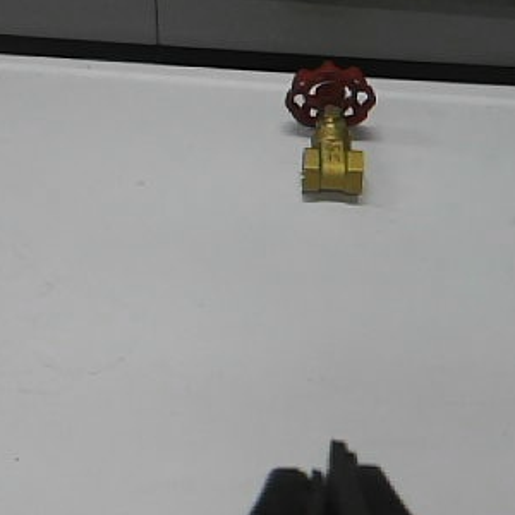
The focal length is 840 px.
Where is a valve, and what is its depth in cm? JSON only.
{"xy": [330, 96], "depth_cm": 49.1}
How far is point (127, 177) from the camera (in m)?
0.473
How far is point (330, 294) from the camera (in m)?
0.429
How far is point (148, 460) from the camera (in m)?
0.358
